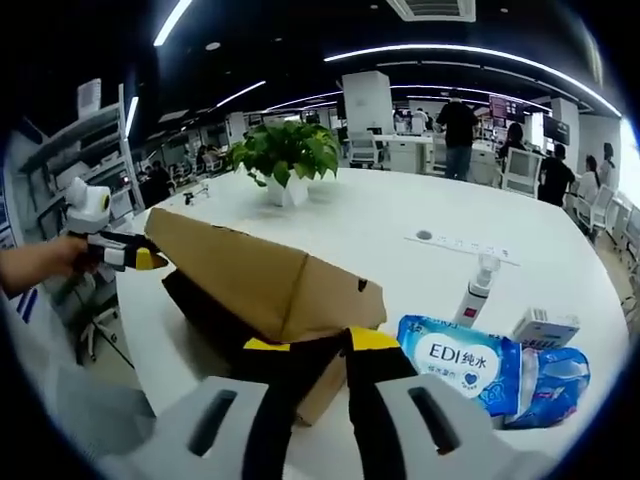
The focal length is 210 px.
the spot at pixel x=420, y=172-the spot at pixel x=458, y=164 closer to camera	The spot at pixel x=458, y=164.
the spot at pixel x=341, y=266–the spot at pixel x=457, y=174 distance	9 ft.
estimated depth of the spot at pixel x=457, y=174	7 ft.
camera depth of the spot at pixel x=250, y=193	3 ft.
the spot at pixel x=265, y=229 observed depth	2 ft.
sensor-to-spot at pixel x=249, y=118 distance	19 ft.
